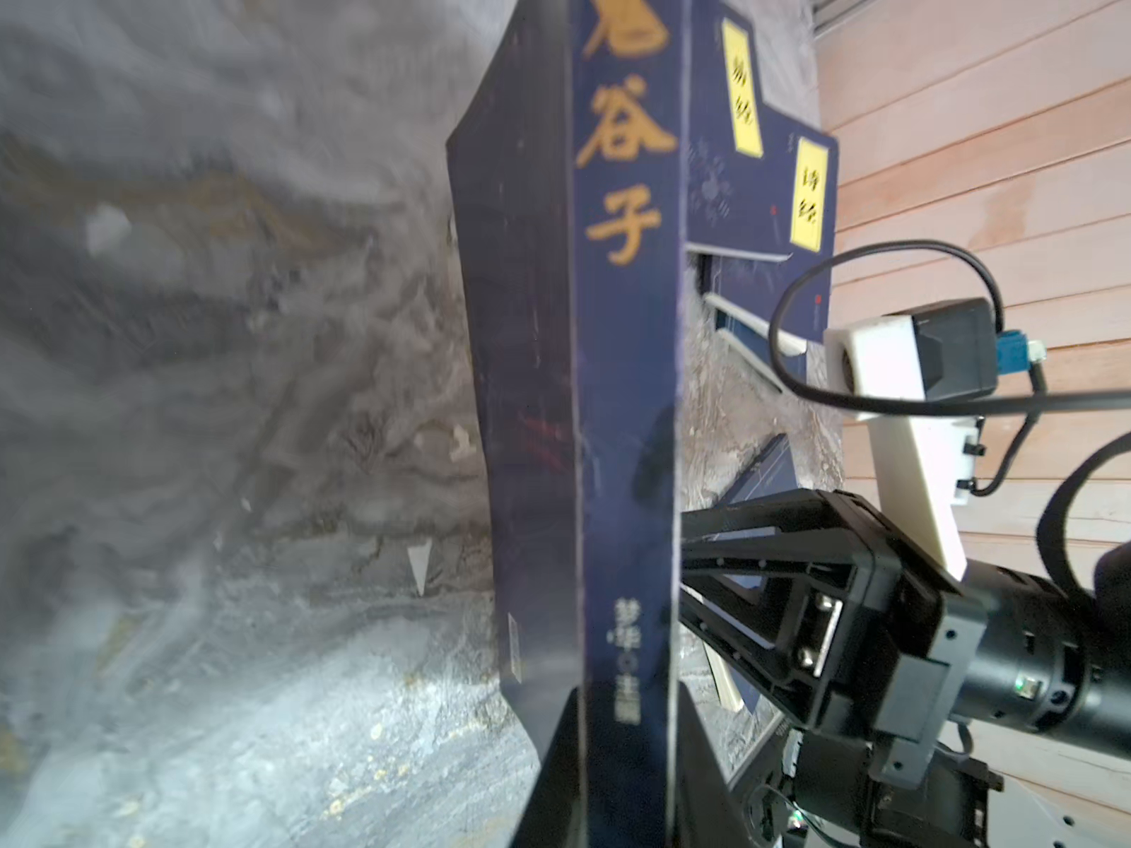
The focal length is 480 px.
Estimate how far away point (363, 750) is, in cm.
17.1
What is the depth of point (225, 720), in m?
0.142
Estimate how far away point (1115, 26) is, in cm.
45.8
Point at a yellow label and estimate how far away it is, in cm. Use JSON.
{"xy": [811, 157], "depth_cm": 40.8}
